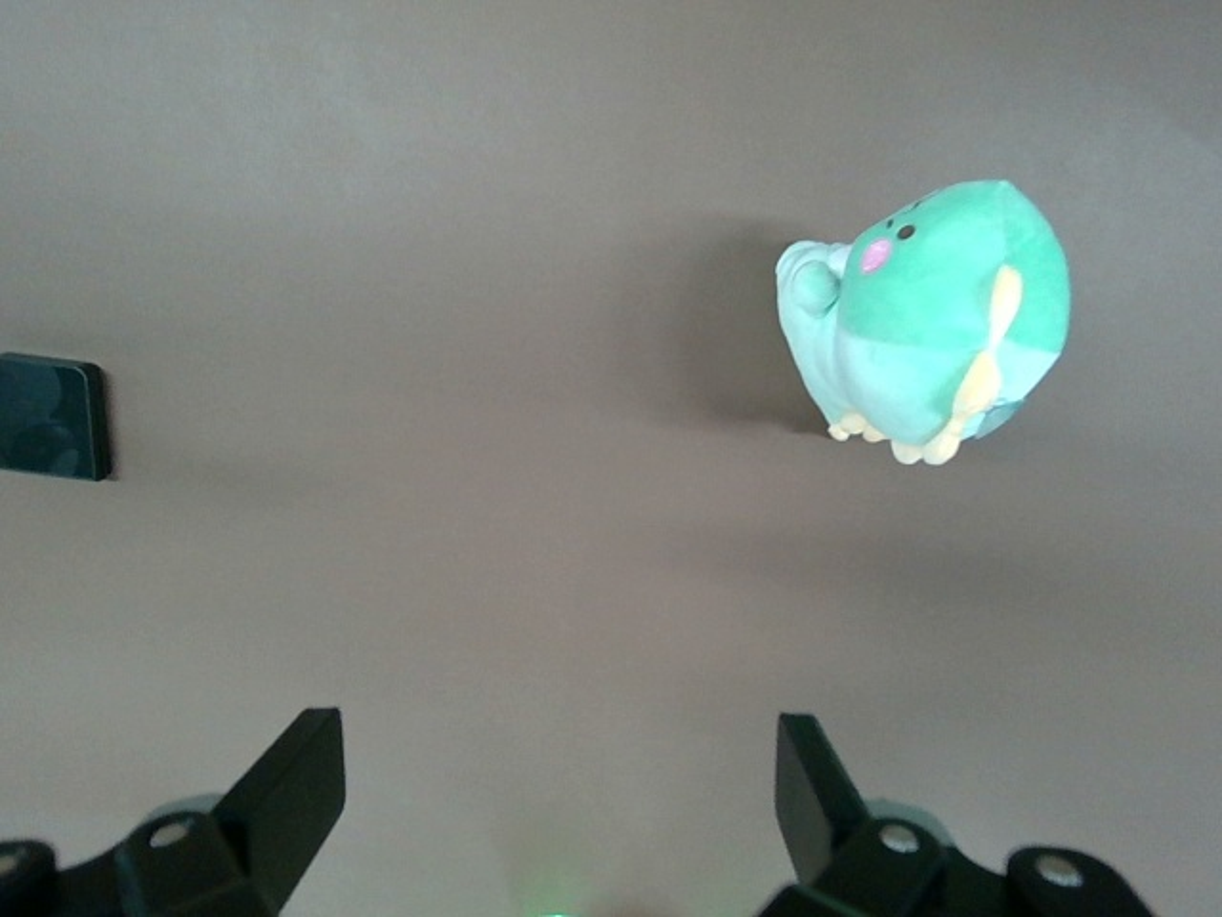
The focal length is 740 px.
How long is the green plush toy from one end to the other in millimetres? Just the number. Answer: 155
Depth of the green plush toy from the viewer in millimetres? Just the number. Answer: 328
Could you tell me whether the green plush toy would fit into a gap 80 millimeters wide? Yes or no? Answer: No.
